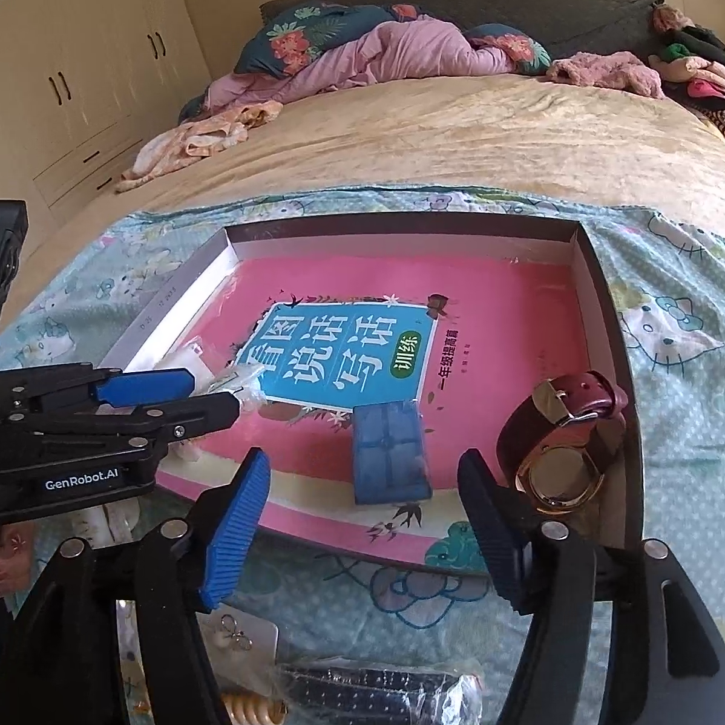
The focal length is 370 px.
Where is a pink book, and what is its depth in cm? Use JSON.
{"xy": [512, 305], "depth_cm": 22.1}
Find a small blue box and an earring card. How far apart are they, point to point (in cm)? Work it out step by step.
Small blue box: at (390, 453), depth ≈ 14.5 cm
Earring card: at (240, 635), depth ≈ 11.8 cm
Gap in the image plane ≈ 9.8 cm
Depth gap = 14.5 − 11.8 = 2.7 cm
Straight-line distance = √(gap in the image plane² + depth gap²) = √(9.8² + 2.7²) = 10.2 cm
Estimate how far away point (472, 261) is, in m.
0.26
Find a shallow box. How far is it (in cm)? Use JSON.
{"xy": [598, 283], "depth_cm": 18.0}
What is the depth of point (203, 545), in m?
0.07
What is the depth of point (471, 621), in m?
0.12
